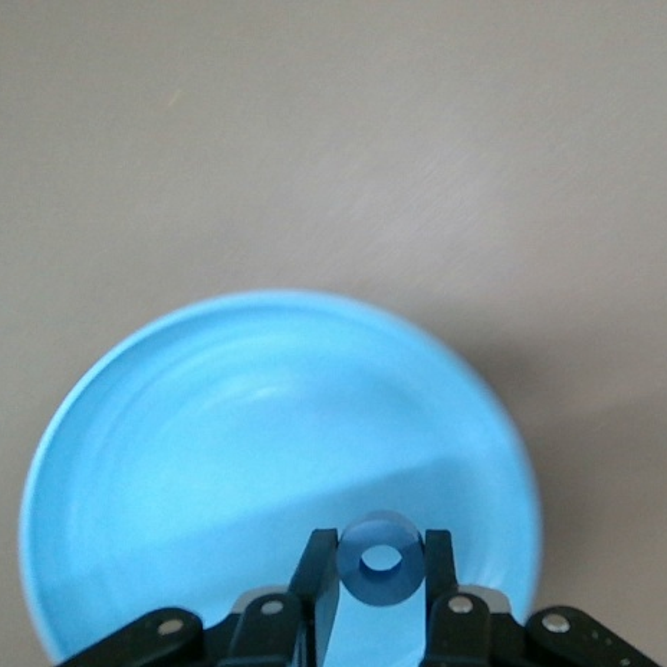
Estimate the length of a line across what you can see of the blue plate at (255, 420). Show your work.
Real size ≈ 18.7 cm
Edges: (26, 489), (518, 442)
Apparent size = √((518 - 26)² + (489 - 442)²) = 494 px
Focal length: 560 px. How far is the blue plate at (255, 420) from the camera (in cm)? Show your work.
Depth = focal length · real size / apparent size = 560 · 18.7 / 494 = 21.2 cm
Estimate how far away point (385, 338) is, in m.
0.213
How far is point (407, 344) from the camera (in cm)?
21.2
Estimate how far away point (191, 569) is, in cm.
23.1
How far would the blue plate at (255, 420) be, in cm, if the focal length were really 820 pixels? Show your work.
Depth = focal length · real size / apparent size = 820 · 18.7 / 494 = 31.0 cm
